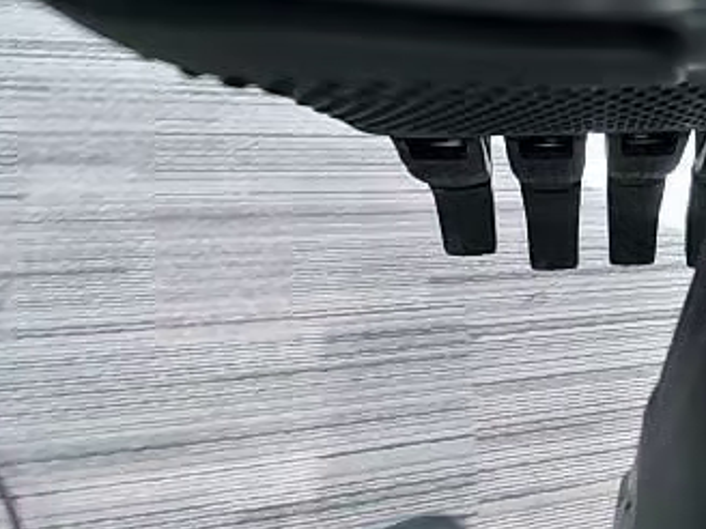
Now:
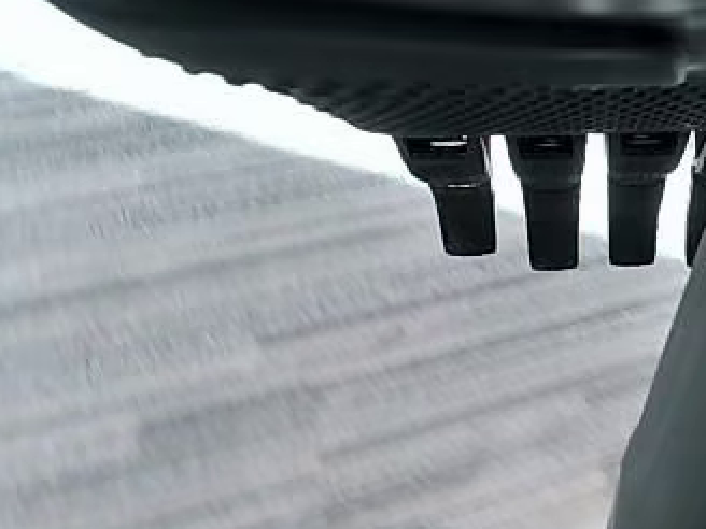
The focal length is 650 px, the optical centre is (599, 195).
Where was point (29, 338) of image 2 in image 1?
[402, 300]
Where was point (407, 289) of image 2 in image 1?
out of view
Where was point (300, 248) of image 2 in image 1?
hidden
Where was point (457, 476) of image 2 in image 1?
out of view
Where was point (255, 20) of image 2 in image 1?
on the gripper
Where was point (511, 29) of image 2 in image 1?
on the gripper
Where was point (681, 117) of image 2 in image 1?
on the gripper
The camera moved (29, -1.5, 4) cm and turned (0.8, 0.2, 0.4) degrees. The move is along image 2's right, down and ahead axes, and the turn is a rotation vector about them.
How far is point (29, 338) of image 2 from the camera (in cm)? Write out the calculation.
Match in image 1: (402, 300)
Lens distortion: small
Without the rotation = (402, 300) rotated by (-0.8, -0.2, -0.4) degrees = (400, 311)
Parallax in x = 400 - 29 = 371 px
Pixels from centre = 400 - 599 = -199 px
Depth = (focal length × move right - pixels from centre × move ahead) / parallax = (650 × 29 - (-199) × 4) / 371 = (18850 - (-796)) / 371 = 19646 / 371 = 53.0 cm
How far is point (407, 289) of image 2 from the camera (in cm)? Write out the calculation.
Match in image 1: out of view, so can't triangulate
Depth ≈ 60.6 cm
